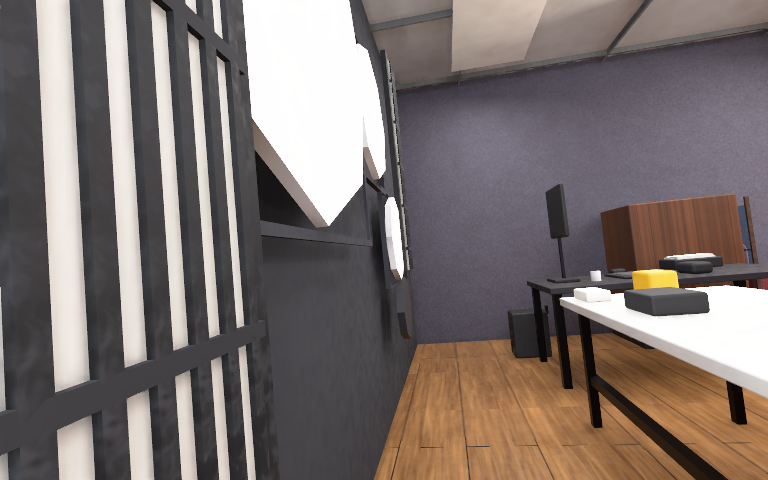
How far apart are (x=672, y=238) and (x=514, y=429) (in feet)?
8.858

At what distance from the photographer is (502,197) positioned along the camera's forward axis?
184.97 inches

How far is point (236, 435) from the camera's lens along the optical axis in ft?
1.589

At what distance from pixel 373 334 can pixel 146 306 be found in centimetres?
197.9

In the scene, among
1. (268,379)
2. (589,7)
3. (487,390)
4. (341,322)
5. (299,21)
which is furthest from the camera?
(589,7)

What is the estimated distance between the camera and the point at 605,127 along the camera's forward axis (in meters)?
4.533

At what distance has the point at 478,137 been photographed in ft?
15.659

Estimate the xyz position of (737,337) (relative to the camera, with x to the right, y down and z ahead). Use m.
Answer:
(1.102, 0.304, 1.181)

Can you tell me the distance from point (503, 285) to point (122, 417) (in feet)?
15.320

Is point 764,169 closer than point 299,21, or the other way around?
point 299,21

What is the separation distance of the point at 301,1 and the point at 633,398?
3.031 meters

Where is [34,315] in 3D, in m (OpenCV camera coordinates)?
(-0.245, 0.053, 0.265)

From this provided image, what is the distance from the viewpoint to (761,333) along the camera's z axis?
47.22 inches

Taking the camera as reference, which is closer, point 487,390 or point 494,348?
point 487,390

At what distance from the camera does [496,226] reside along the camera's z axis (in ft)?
15.411

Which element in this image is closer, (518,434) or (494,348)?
(518,434)

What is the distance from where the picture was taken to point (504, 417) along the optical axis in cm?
249.3

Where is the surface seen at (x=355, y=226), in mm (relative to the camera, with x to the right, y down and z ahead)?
(-158, -75, 2105)

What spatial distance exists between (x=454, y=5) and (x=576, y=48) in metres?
1.930

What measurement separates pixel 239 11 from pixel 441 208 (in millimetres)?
4268

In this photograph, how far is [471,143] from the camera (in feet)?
15.697

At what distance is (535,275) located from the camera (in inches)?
181.15

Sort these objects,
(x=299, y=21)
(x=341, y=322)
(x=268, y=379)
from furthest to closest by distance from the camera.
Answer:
1. (x=341, y=322)
2. (x=299, y=21)
3. (x=268, y=379)
